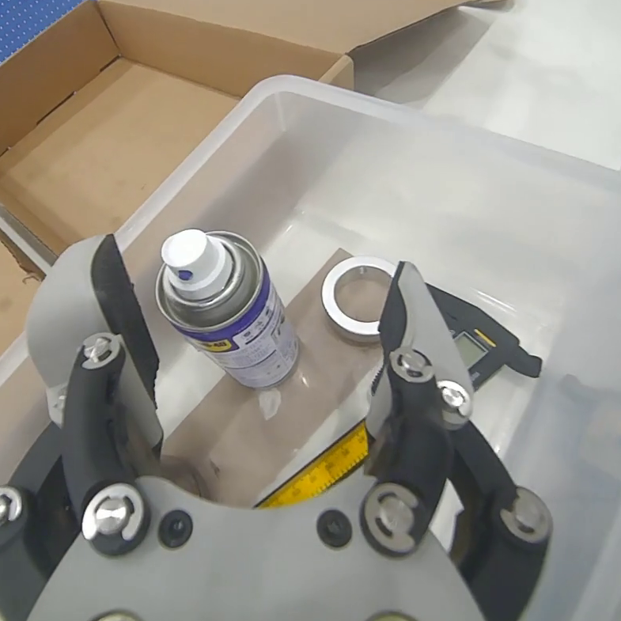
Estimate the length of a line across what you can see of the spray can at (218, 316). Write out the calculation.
Real size ≈ 4.1 cm
Endpoints: (191, 344), (267, 268)
Apparent size = sqrt((267 - 191)^2 + (344 - 268)^2) = 107 px
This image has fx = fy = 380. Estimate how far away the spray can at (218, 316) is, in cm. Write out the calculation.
Depth = focal length * real size / apparent size = 380 * 4.1 / 107 = 14.6 cm
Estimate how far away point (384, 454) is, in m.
0.072
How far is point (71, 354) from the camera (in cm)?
9.8
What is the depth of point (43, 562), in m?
0.064
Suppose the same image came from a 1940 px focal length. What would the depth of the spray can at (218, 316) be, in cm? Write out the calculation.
Depth = focal length * real size / apparent size = 1940 * 4.1 / 107 = 74.3 cm
